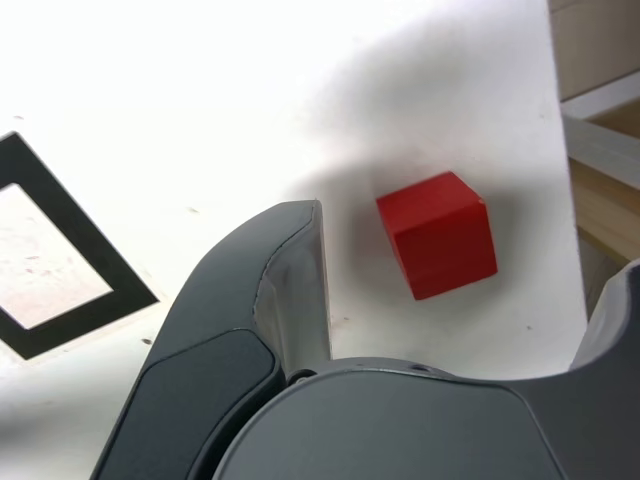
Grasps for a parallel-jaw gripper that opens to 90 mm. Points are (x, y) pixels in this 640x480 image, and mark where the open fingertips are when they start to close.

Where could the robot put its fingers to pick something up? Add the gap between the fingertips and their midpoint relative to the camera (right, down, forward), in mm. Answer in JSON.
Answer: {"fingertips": [[368, 247], [488, 201]], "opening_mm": 63, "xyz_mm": [55, -8, 195]}

